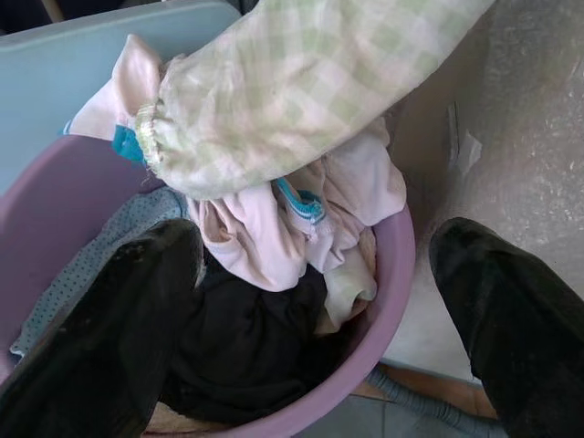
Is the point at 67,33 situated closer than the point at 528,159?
No

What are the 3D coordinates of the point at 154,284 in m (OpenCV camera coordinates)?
(-0.027, 0.013, 0.070)

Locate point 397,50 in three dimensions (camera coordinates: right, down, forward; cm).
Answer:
(5.3, -8.7, 19.1)

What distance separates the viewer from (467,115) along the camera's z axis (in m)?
0.307

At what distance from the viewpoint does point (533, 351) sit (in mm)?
64

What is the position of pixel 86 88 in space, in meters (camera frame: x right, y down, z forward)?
(-0.194, -0.122, 0.341)

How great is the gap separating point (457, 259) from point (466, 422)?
30.56 inches

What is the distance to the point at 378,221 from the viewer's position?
0.303 metres

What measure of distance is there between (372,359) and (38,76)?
0.357 metres

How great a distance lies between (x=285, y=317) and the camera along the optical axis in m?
0.288

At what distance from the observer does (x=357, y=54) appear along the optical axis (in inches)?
7.69

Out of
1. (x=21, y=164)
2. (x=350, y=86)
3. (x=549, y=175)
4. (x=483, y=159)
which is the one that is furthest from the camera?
(x=21, y=164)

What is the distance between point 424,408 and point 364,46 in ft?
2.362

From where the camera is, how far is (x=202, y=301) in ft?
0.967

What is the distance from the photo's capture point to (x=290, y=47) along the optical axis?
0.213 m

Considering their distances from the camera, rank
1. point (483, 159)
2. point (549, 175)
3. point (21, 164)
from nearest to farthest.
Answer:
point (549, 175) < point (483, 159) < point (21, 164)

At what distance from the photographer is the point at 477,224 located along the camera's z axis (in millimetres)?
93

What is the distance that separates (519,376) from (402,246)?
0.222 meters

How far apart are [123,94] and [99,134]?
0.045 m

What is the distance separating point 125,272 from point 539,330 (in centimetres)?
7.4

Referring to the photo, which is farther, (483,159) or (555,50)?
(483,159)

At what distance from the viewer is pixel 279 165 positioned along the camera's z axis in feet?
0.704

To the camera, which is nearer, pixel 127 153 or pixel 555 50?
pixel 555 50
